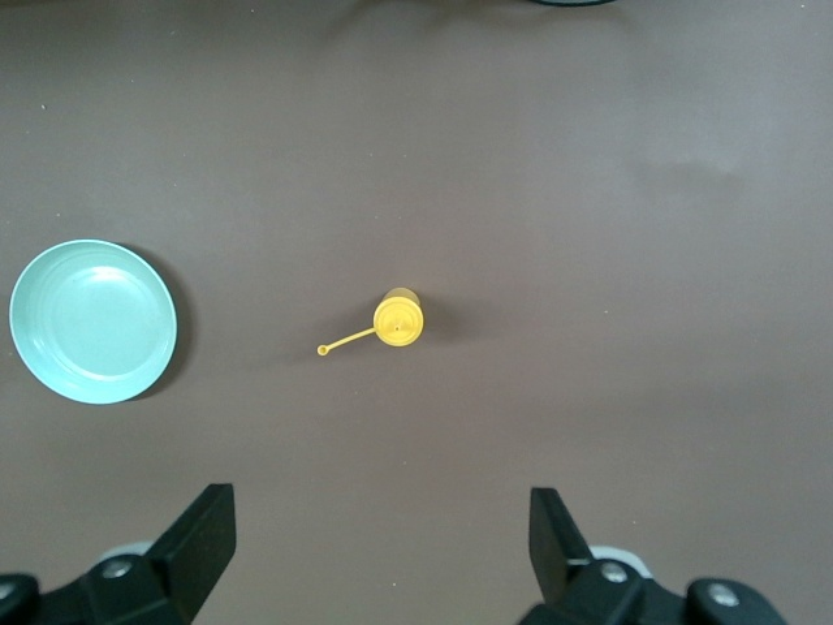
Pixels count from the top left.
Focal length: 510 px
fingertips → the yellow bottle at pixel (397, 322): 31 cm
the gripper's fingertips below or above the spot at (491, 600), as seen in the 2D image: above
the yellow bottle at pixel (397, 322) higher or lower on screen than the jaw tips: higher
